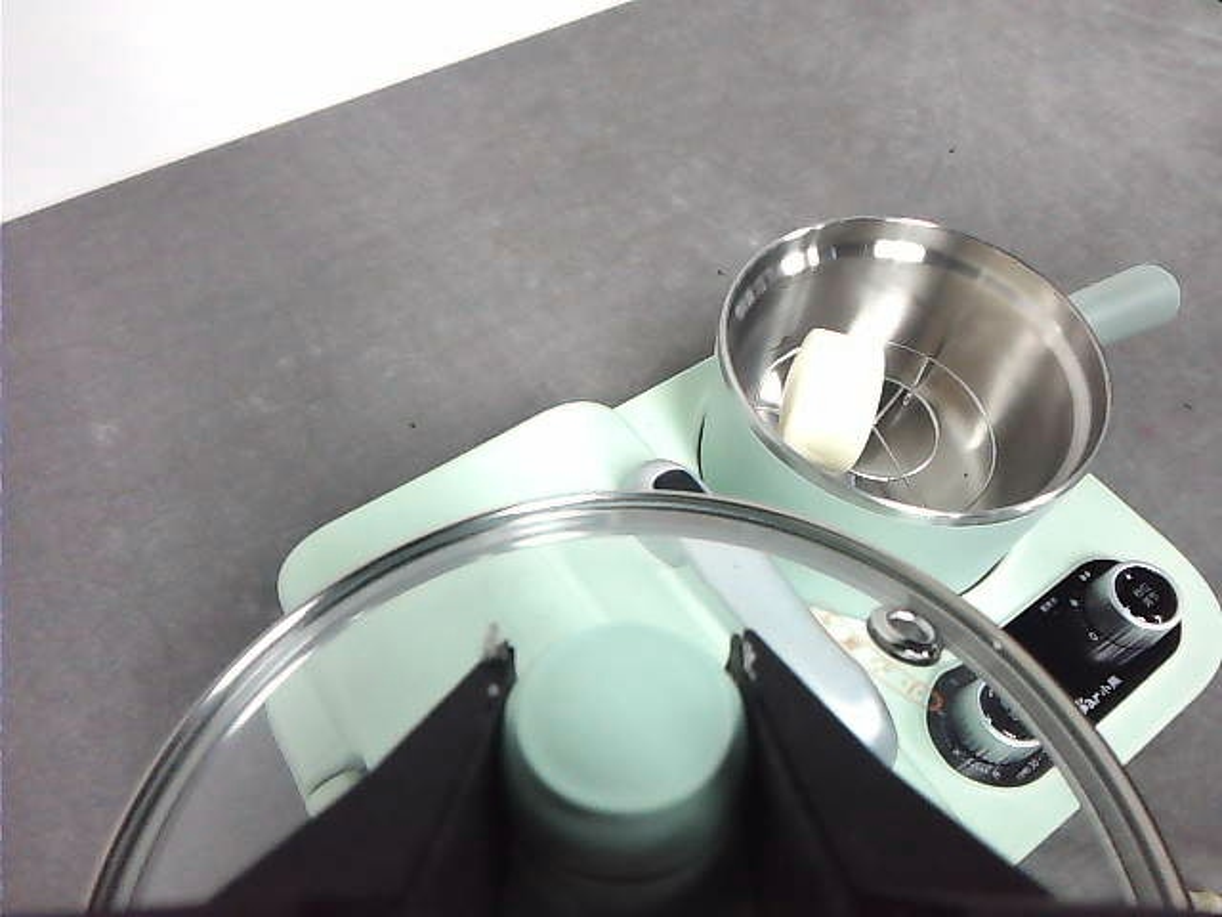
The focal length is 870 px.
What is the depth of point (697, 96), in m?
0.675
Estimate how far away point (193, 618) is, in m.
0.423
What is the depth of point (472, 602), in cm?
33.4
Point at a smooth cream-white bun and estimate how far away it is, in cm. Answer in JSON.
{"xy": [833, 400], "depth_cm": 36.2}
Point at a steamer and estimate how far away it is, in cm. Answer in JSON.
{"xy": [995, 325], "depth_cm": 38.5}
